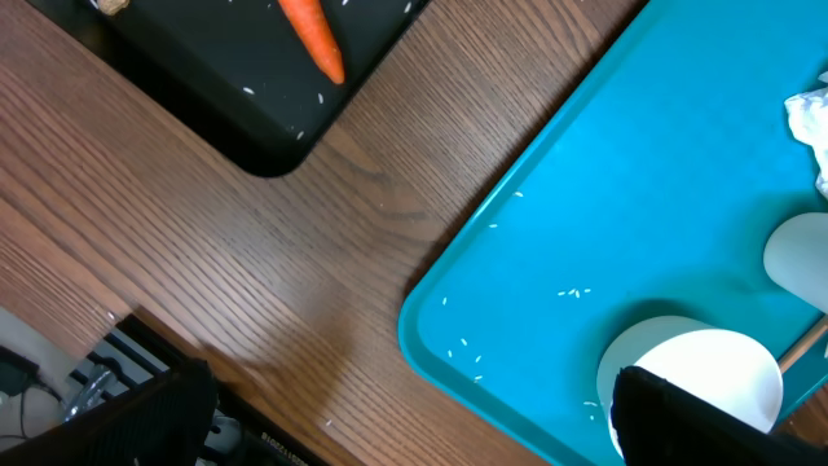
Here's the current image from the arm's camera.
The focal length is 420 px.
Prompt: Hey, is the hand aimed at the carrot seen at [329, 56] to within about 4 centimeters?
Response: Nope.

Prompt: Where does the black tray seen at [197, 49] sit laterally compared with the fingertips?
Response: 13.5 centimeters to the left, more or less.

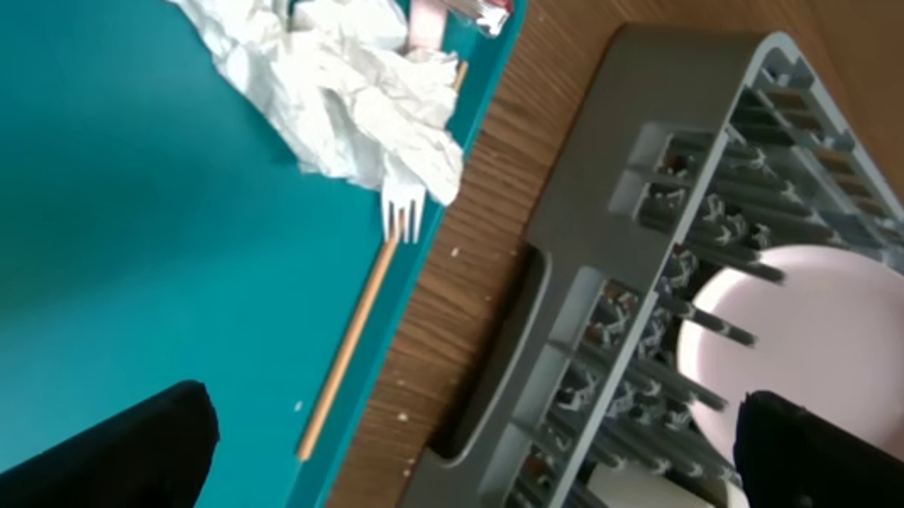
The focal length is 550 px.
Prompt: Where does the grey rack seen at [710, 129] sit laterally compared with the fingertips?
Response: 12.8 centimeters to the right, more or less.

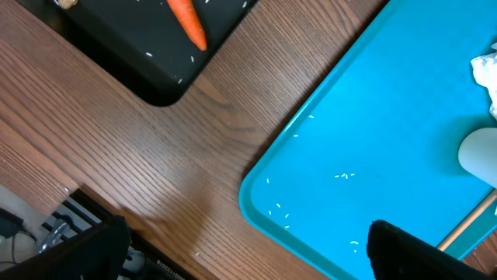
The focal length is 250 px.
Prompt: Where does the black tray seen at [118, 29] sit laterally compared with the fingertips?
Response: 13.5 centimeters to the left, more or less.

